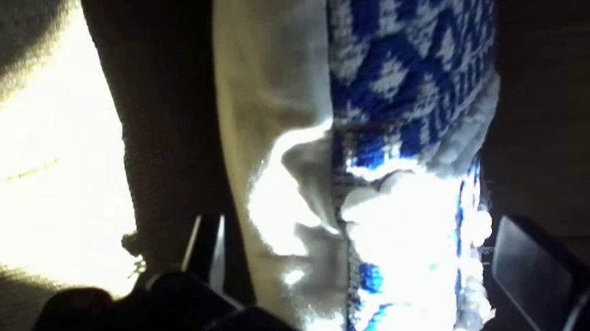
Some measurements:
extra camera distance the surface at (302, 249) compared to the surface at (564, 277): 0.109 m
the surface at (528, 75) distance from viewpoint: 0.620 m
distance camera to the surface at (282, 308): 0.247 m
depth reading for the surface at (586, 81): 0.622 m
sensor-to-surface at (568, 308) distance: 0.128 m
range to the surface at (560, 72): 0.619 m
